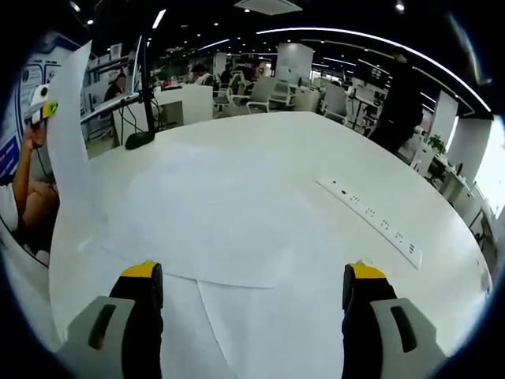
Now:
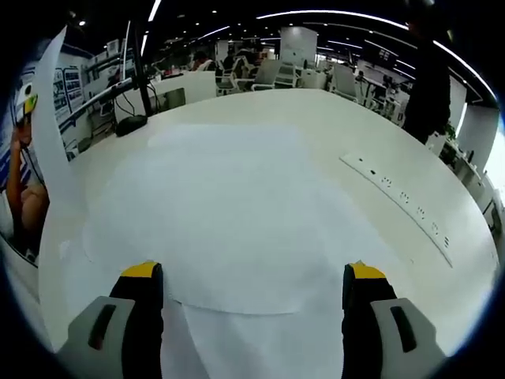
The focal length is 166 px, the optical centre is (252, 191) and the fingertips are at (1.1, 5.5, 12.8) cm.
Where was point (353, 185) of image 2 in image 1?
[324, 203]
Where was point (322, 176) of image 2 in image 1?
[299, 196]
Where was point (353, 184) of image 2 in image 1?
[323, 202]
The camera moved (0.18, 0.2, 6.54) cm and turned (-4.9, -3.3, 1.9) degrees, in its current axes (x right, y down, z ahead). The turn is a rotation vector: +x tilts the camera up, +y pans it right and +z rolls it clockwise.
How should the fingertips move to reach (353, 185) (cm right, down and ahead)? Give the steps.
In image 1: (324, 203)
Lens distortion: too large to triangulate
Depth by eye ≈ 19.4 cm
Right of the camera ≈ 13.6 cm
Down from the camera ≈ -0.7 cm
From the fingertips = (right, down, depth) − fingertips = (13.6, -0.7, 19.4) − (1.1, 5.5, 12.8) = (12.5, -6.2, 6.6) cm
Between the fingers? no
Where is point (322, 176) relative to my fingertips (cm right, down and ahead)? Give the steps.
In image 1: (299, 196)
Lens distortion: too large to triangulate
Depth by eye ≈ 20.5 cm
Right of the camera ≈ 9.2 cm
Down from the camera ≈ -2.0 cm
From the fingertips = (right, down, depth) − fingertips = (9.2, -2.0, 20.5) − (1.1, 5.5, 12.8) = (8.1, -7.5, 7.7) cm
Between the fingers? no
